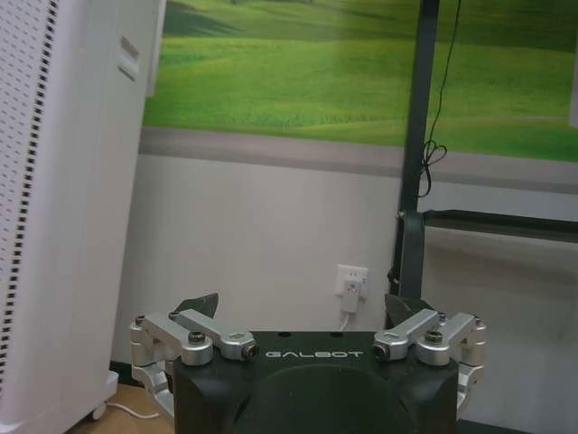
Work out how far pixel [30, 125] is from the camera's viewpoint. About 577 millimeters
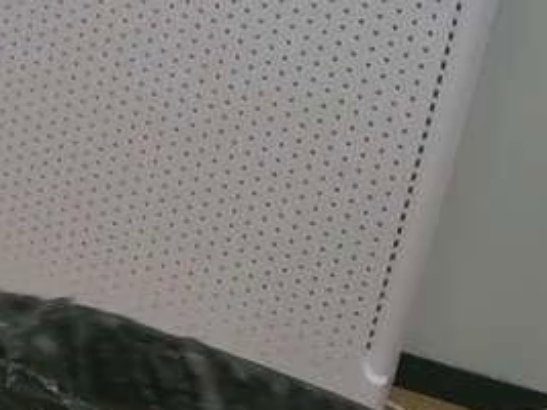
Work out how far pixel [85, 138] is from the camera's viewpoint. About 919 millimeters
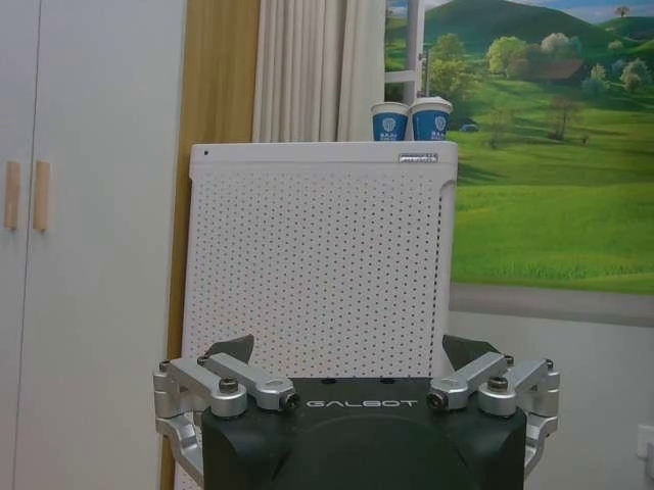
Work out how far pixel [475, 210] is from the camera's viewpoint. About 1164 millimeters
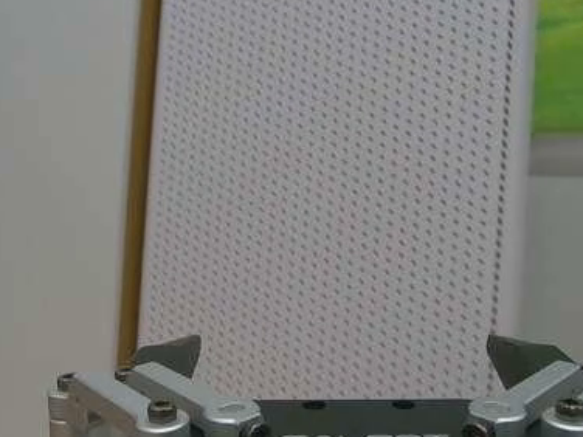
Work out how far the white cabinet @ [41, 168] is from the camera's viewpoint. About 997 millimeters
